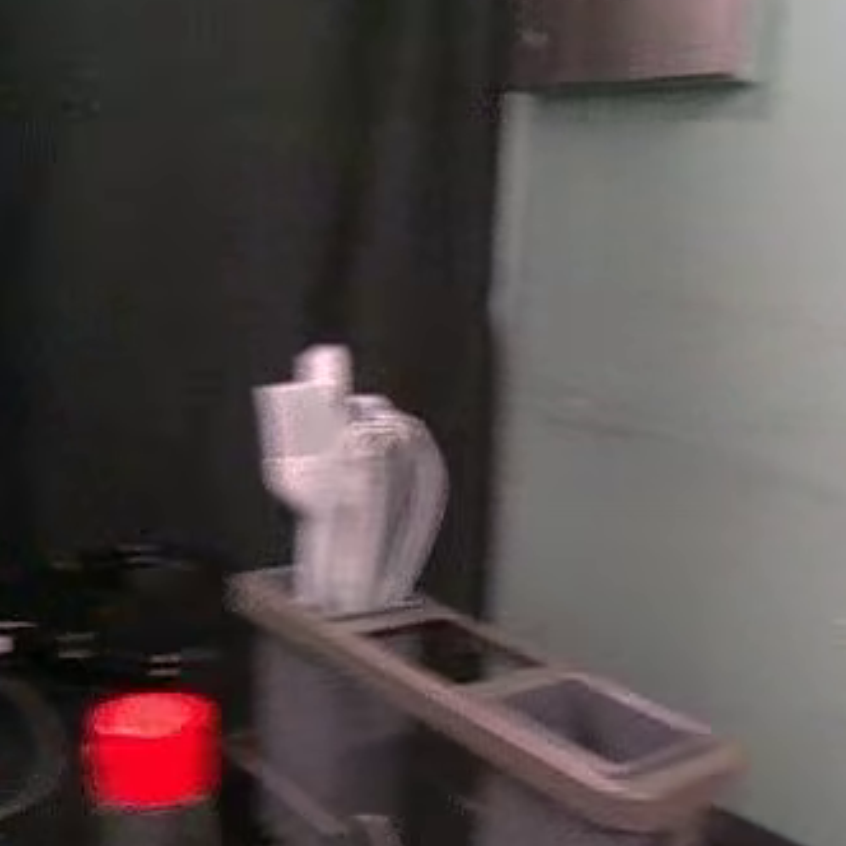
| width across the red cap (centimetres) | 3.6 |
